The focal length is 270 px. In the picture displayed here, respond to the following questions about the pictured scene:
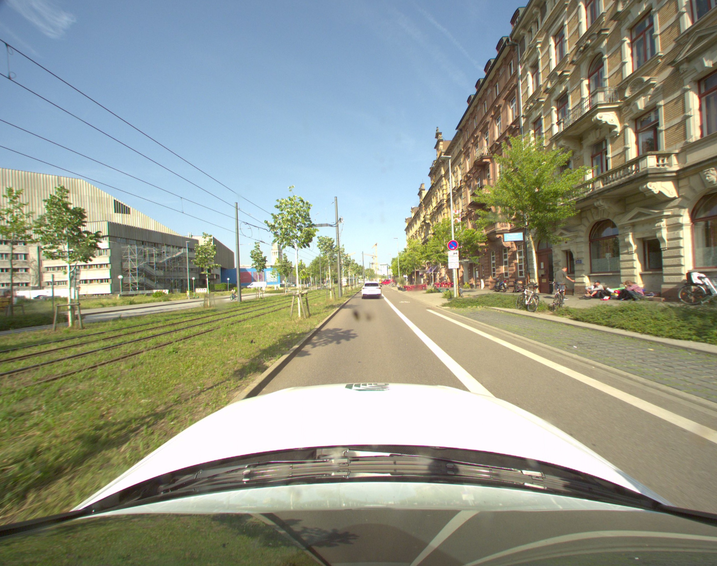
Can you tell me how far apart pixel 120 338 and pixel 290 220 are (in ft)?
22.7

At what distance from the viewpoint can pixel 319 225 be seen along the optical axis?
86.5 feet

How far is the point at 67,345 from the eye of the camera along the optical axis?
8.07m

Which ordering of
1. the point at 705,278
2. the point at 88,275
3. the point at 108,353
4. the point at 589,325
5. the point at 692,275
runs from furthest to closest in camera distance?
the point at 88,275 > the point at 692,275 > the point at 705,278 > the point at 589,325 > the point at 108,353

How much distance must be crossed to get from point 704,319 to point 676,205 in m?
7.45

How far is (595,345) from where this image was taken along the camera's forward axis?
5.66 m

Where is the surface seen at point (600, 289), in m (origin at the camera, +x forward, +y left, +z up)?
(12.84, -11.34, -0.39)

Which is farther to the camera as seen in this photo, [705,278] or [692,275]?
[692,275]

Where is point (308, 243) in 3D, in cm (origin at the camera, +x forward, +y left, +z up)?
(1153, 238, 160)

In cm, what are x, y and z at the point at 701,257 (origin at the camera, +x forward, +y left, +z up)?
(980, -1236, 87)

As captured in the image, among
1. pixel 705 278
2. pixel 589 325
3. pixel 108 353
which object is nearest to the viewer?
pixel 108 353

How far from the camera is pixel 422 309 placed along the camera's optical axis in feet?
47.6

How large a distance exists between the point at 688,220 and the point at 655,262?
8.91 feet

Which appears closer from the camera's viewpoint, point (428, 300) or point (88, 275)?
point (428, 300)

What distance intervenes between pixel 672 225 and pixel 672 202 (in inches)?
34.4

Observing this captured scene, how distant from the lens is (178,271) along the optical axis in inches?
2827

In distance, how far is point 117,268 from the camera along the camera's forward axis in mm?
55799

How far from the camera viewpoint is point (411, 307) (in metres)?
16.0

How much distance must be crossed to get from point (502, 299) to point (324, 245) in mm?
13062

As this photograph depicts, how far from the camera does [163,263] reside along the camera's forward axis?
219 feet

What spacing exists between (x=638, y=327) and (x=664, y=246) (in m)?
7.17

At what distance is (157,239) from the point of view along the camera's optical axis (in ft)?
215

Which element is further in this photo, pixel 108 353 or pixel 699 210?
pixel 699 210
